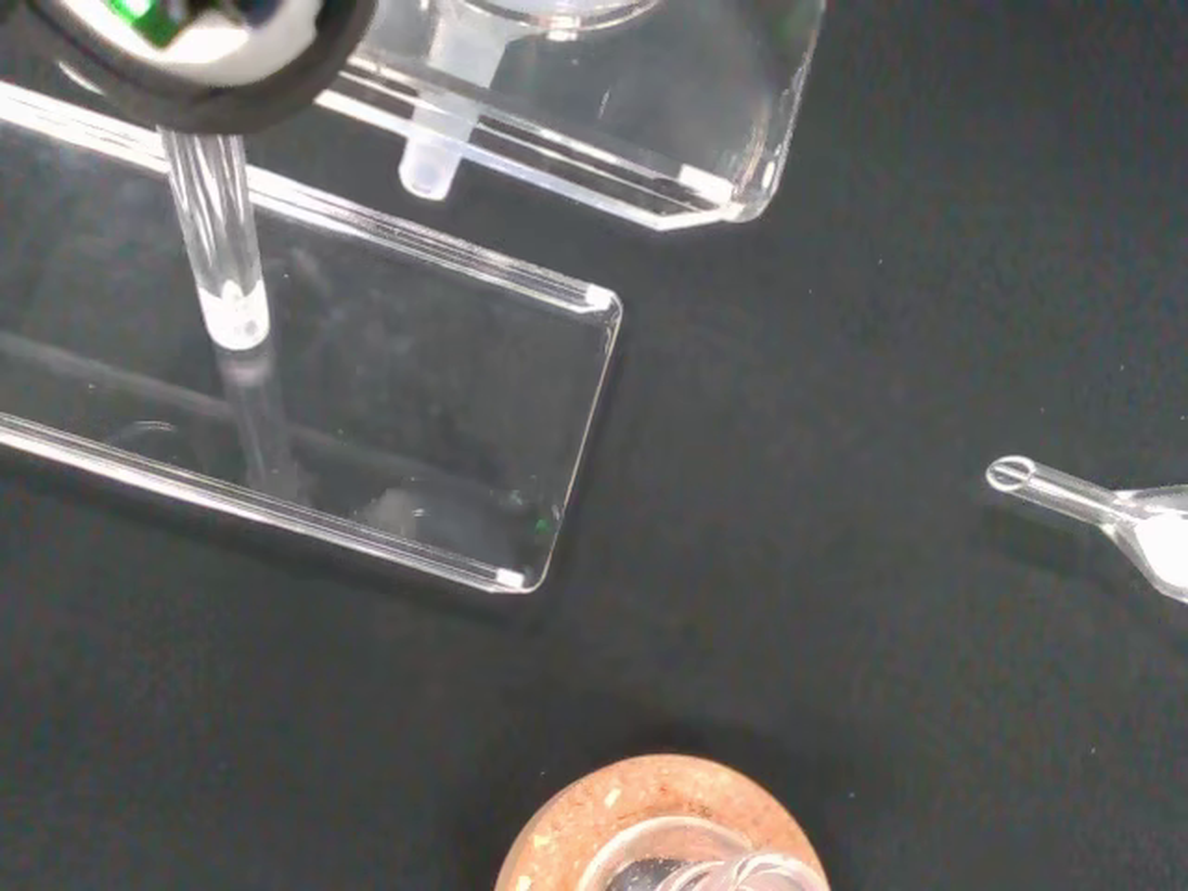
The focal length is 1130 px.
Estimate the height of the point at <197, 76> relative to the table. 162 millimetres
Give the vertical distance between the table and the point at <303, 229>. 0 millimetres
